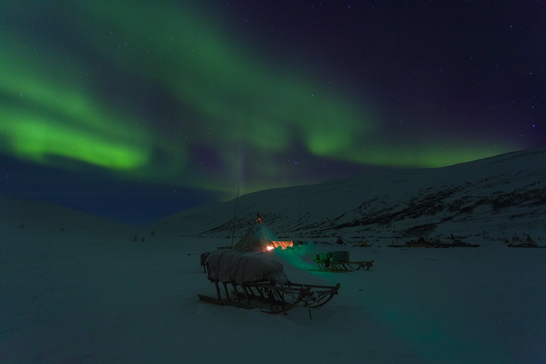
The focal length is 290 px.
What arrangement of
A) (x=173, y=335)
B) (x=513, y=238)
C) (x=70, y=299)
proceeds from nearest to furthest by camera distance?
1. (x=173, y=335)
2. (x=70, y=299)
3. (x=513, y=238)

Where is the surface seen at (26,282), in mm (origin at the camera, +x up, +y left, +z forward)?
(-3941, 9659, 11383)

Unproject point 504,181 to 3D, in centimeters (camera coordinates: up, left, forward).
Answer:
(9, -4342, 5469)

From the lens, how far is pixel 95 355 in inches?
215

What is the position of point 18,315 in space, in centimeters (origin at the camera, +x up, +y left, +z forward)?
(-356, 681, 779)

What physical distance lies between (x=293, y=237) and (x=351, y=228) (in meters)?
11.7

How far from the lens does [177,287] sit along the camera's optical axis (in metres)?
11.7

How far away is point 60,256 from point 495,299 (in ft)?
74.2

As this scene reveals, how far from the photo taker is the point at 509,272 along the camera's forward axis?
1366 cm

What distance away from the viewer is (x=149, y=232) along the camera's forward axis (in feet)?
163

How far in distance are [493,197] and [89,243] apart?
5617 centimetres

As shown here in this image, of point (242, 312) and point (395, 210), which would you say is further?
point (395, 210)

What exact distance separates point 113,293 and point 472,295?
12653 mm

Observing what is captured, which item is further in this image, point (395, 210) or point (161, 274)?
point (395, 210)

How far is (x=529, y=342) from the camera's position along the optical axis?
6.25m

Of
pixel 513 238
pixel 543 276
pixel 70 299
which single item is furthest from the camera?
pixel 513 238

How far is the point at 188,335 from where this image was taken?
6.41 meters

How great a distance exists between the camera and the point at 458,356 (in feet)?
18.9

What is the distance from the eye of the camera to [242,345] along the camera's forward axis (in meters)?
5.84

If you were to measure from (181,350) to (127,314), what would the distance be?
10.6 ft

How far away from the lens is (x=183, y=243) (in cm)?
3834

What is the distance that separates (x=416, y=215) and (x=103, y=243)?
48497 millimetres
